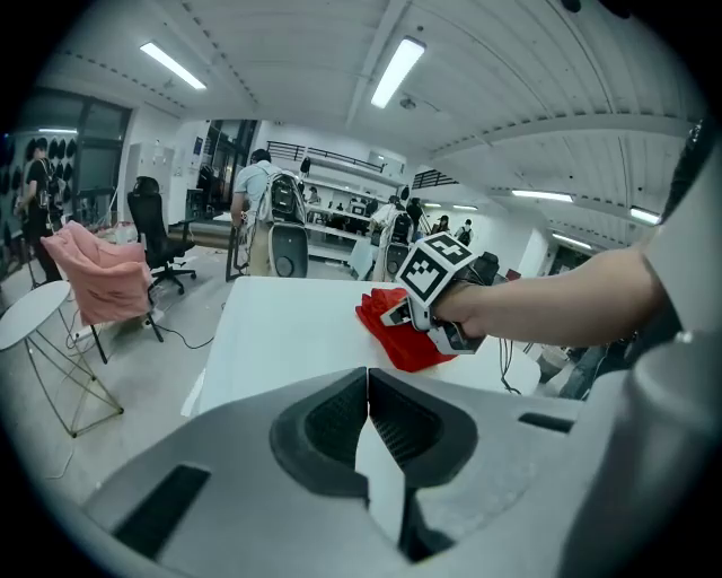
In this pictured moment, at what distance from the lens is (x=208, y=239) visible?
254.1 cm

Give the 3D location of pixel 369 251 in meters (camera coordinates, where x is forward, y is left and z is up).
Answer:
(2.339, -0.070, 0.485)

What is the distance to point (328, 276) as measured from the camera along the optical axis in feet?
8.92

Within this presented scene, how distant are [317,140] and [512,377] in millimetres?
9802

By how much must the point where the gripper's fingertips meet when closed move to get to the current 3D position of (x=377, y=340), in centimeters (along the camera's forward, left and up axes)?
(25.0, -2.0, -6.5)

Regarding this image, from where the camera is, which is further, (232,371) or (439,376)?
(439,376)

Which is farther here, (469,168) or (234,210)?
(469,168)

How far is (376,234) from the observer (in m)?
2.54

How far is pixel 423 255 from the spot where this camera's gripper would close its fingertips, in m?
0.15

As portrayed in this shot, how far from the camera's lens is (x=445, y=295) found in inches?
8.35

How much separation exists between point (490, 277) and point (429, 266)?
133.33 inches

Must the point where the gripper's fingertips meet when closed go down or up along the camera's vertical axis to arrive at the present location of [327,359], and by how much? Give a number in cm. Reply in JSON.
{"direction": "down", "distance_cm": 7.5}

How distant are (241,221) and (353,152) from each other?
850.0cm

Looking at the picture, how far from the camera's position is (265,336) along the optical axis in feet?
0.92

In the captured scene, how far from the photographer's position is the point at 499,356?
0.40 metres

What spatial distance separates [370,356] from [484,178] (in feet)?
16.20

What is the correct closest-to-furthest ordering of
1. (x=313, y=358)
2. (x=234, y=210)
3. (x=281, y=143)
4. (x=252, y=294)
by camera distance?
1. (x=313, y=358)
2. (x=252, y=294)
3. (x=234, y=210)
4. (x=281, y=143)

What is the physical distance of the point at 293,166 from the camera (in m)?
6.87

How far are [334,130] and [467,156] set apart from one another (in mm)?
2832

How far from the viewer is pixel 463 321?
206 mm

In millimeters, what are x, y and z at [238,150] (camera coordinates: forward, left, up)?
(4610, 4838, 5214)

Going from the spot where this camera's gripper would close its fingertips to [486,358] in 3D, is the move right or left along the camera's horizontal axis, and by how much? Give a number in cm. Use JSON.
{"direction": "right", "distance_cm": 32.0}

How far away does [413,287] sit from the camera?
22.2 centimetres

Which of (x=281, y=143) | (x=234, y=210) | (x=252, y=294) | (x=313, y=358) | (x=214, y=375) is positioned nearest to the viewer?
(x=214, y=375)

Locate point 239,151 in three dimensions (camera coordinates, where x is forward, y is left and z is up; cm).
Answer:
(470.3, 485.2, 523.3)

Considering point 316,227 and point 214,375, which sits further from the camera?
point 316,227

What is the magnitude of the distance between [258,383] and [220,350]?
0.09 m
